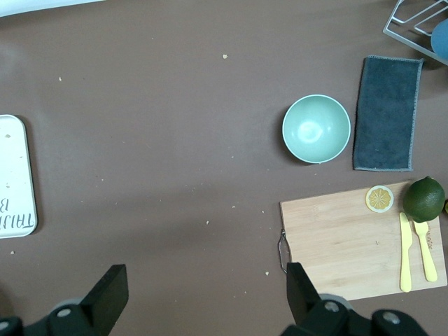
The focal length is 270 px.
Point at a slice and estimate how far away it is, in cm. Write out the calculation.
Location: (379, 196)
Edge pixels: (365, 199), (393, 199)
Apparent span = 393 - 365 = 28 px
True span ~ 6.0 cm
Depth = focal length * true span / apparent span = 270 * 6.0 / 28 = 57.9 cm
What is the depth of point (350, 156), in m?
0.582
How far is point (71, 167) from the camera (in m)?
0.589
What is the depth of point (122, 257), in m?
0.598
